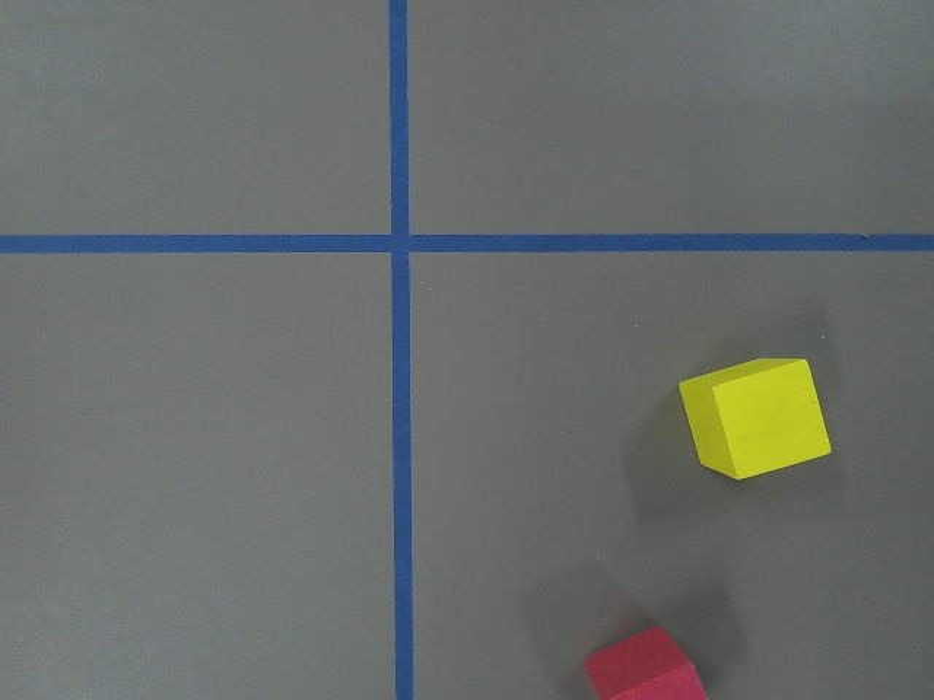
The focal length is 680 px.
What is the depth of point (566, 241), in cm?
38.2
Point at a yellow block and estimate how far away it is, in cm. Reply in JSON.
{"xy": [753, 411], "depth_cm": 33.5}
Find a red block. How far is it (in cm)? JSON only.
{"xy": [647, 667], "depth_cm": 34.8}
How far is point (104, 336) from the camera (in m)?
0.371
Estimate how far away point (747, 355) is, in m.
0.387
